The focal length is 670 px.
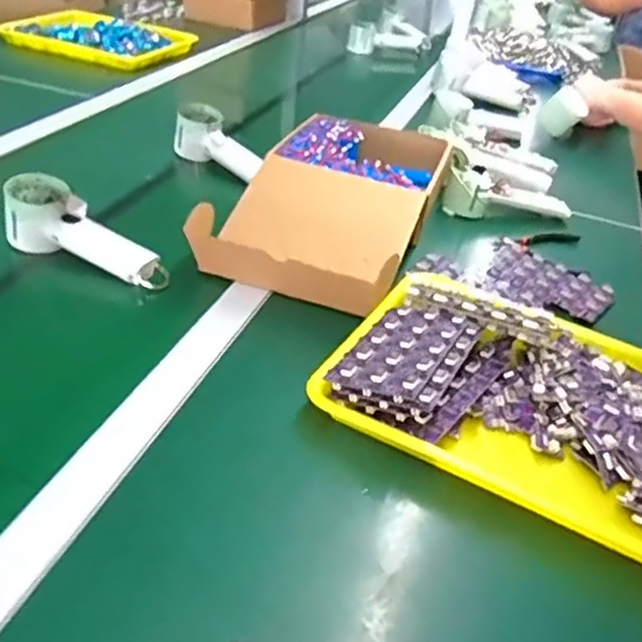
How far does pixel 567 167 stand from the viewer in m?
1.159

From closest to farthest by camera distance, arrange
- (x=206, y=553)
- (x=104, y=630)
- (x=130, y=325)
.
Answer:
1. (x=104, y=630)
2. (x=206, y=553)
3. (x=130, y=325)

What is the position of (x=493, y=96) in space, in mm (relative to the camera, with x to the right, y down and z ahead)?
(350, -456, 1342)

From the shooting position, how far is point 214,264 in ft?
2.288

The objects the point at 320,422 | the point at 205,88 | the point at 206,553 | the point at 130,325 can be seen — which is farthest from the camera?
the point at 205,88

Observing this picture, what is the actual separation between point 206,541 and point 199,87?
170.3 centimetres

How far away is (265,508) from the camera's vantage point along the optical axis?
20.47 inches

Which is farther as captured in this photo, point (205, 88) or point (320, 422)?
point (205, 88)

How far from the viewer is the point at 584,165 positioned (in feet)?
3.791

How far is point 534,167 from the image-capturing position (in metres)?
0.981

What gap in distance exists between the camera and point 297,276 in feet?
2.142

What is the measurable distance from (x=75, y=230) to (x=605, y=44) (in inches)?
64.99

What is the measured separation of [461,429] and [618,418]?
0.412 ft

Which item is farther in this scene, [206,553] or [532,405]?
[532,405]

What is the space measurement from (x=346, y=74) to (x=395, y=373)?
161.2cm

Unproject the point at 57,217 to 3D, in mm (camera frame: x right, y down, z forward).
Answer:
(-273, -108, 700)

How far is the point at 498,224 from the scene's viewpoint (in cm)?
91.5

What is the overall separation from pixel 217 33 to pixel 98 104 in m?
0.570

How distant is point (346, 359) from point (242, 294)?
7.07 inches

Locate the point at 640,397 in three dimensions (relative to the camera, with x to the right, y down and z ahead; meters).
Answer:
(0.268, 0.064, 0.557)

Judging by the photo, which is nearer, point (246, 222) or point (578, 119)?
point (246, 222)

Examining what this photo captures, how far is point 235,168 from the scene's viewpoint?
0.922 m

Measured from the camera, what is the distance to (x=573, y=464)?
0.529 meters
